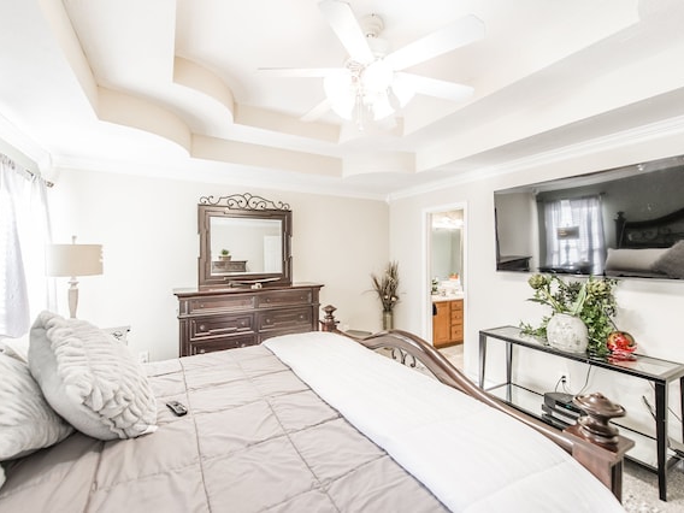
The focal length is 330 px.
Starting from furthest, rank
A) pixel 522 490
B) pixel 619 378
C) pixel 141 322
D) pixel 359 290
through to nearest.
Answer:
1. pixel 359 290
2. pixel 141 322
3. pixel 619 378
4. pixel 522 490

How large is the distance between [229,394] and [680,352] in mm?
2819

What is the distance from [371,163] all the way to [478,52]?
1.62 m

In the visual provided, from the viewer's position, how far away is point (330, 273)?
4331mm

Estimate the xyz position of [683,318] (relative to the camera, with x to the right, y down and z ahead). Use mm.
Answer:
(2236, 406, 2179)

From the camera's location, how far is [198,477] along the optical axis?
3.12 ft

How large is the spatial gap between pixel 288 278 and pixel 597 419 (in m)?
3.25

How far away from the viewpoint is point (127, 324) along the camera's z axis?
127 inches

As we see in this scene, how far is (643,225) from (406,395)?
2.11m

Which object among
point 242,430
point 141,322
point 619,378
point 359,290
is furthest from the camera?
point 359,290

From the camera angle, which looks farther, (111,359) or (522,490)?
(111,359)

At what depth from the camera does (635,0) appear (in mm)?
1551

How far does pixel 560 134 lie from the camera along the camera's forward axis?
2443 mm

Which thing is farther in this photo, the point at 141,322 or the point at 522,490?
the point at 141,322

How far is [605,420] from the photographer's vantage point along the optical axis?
3.40 feet

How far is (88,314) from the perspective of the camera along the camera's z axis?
10.2 ft

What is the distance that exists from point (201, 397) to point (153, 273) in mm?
2334

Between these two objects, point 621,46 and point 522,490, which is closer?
point 522,490

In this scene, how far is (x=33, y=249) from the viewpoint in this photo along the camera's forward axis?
8.32 ft

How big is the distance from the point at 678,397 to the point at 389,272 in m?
3.03

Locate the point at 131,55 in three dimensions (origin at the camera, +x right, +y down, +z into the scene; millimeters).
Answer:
(-1139, -1085, 1774)

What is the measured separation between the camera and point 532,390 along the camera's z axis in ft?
9.94

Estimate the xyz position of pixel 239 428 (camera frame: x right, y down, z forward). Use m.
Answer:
(-0.38, 0.63, 1.22)
